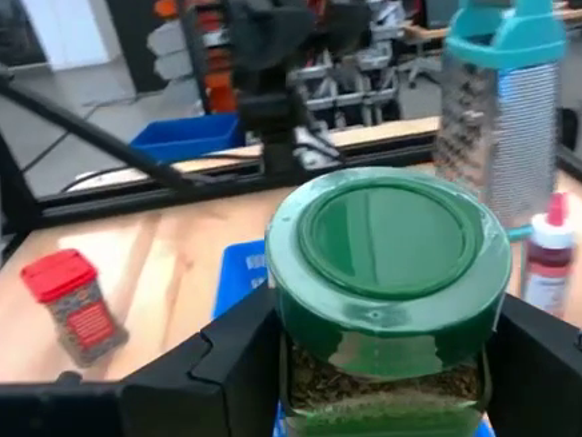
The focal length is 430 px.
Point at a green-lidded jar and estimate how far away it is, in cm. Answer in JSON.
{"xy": [389, 257], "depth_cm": 7.6}
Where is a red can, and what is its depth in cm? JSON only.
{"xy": [59, 278], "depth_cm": 34.2}
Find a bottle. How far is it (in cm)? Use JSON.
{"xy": [549, 250], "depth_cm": 30.6}
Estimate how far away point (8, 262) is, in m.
0.532
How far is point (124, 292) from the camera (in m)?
0.456
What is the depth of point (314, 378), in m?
0.081
